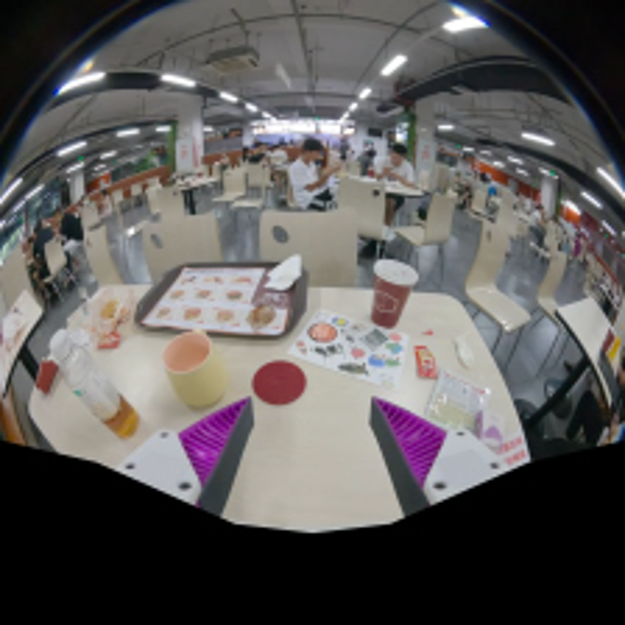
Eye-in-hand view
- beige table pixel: column 313, row 461
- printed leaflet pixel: column 355, row 347
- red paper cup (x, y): column 392, row 294
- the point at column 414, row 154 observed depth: 204 inches
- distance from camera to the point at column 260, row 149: 155 inches
